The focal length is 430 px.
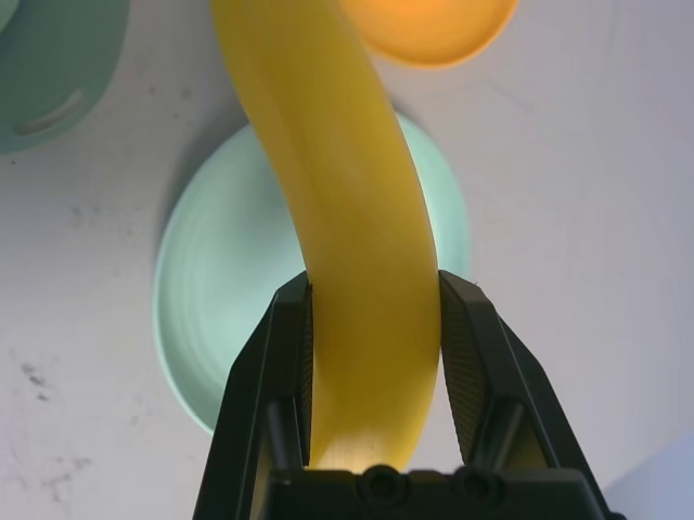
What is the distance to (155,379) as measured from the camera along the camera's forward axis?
7.88 inches

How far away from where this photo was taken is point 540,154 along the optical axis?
11.54 inches

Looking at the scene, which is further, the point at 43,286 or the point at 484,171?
the point at 484,171

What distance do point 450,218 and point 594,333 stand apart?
231mm

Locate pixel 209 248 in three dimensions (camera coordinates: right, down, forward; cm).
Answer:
(-6.0, -0.5, 19.6)

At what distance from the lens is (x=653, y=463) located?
0.523 metres

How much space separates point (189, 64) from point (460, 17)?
0.479ft

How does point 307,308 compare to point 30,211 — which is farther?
point 30,211

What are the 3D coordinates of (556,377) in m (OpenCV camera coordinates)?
(0.188, 0.103, 0.369)

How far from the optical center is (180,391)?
20.5cm

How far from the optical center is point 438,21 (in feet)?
0.735

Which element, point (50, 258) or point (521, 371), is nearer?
point (521, 371)

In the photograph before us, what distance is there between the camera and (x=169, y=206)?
18.7 cm

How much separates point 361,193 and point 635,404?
1.666 feet

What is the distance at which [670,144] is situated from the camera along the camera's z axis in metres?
0.380

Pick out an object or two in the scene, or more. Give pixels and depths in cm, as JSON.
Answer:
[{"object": "banana", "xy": [347, 207], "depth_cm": 10.5}]

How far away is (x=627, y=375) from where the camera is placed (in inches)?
17.16

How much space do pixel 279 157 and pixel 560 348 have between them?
0.338 metres
